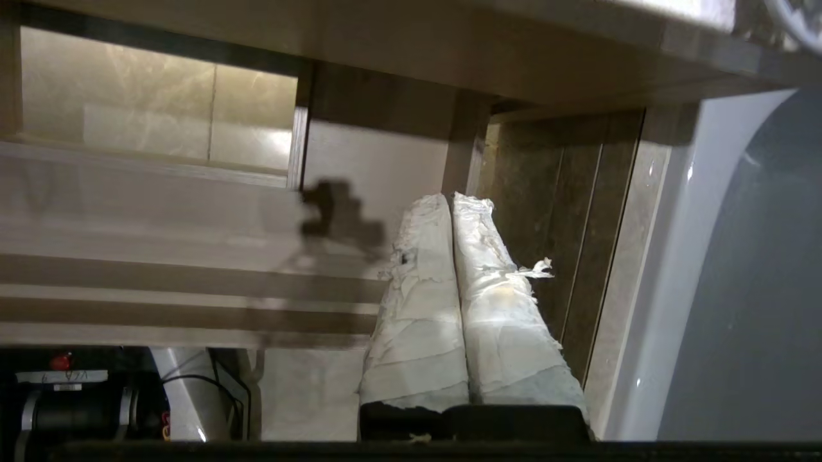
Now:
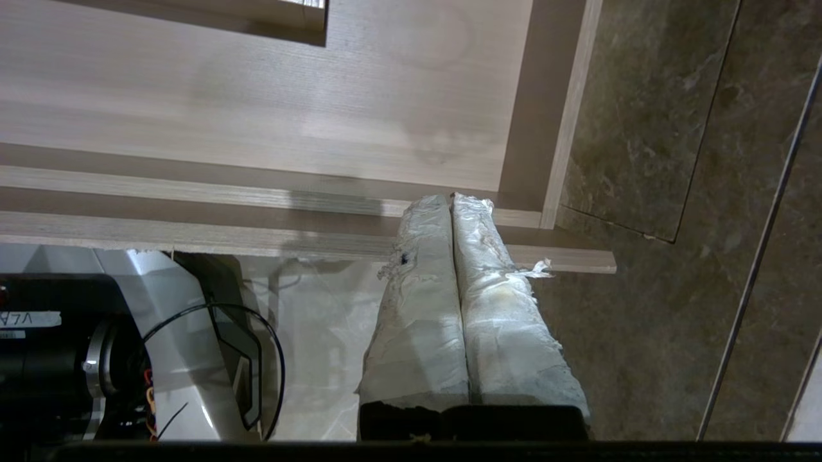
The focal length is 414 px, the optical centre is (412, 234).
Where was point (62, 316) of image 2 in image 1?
[108, 373]
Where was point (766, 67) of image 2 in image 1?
[566, 233]
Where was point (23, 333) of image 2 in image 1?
[80, 386]
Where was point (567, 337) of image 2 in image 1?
hidden
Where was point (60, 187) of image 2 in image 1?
[129, 301]
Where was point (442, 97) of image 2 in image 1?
[384, 221]
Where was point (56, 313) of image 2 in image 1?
[105, 371]
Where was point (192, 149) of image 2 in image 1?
[208, 259]
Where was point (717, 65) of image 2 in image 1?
[548, 221]
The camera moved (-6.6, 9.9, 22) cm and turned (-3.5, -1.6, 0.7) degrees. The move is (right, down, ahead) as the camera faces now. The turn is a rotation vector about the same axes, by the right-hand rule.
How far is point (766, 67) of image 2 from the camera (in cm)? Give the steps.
Match in image 1: (566, 233)
Lens distortion: small
With the camera's turn undone = (566, 233) rotated by (3.5, 1.6, -0.7) degrees = (579, 206)
Shift in x = 579 - 766 = -187 px
Pixels from centre = 579 - 412 = 167 px
Depth = (focal length × move right - pixels from centre × move ahead) / shift = (414 × (-6.6) - 167 × 22) / (-187) = (-2732.4 - 3674) / (-187) = -6406.4 / (-187) = 34.3 cm
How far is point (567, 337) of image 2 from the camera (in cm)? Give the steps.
Match in image 1: hidden, so can't triangulate
Estimated depth ≈ 58.0 cm
